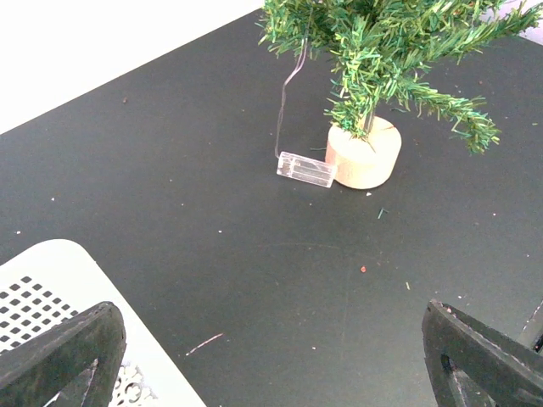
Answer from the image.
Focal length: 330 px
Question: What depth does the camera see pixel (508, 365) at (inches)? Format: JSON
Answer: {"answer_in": 2.4}

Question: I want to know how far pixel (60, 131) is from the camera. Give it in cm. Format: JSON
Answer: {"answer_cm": 52.3}

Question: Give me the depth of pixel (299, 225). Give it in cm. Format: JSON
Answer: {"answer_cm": 42.2}

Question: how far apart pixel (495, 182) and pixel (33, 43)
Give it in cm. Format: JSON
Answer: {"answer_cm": 69.5}

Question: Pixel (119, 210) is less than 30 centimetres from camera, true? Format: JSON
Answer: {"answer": false}

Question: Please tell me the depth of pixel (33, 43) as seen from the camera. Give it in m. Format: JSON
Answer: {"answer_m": 0.486}

